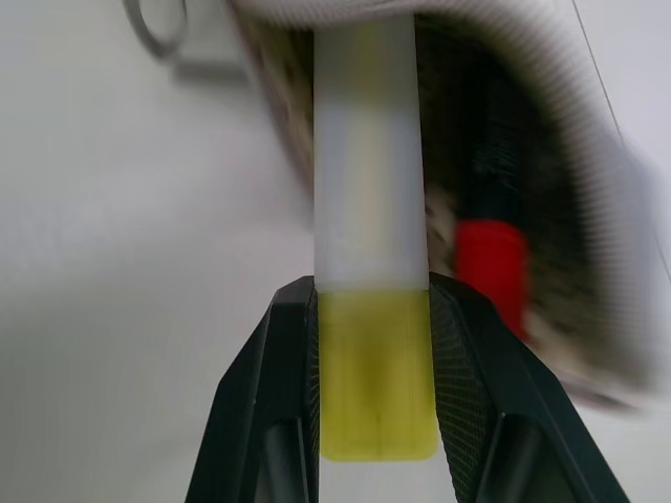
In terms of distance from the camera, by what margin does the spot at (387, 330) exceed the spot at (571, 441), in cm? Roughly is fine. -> Something like 3 centimetres.
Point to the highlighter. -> (372, 346)
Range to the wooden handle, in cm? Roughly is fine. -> This image doesn't seem to have a wooden handle in it.
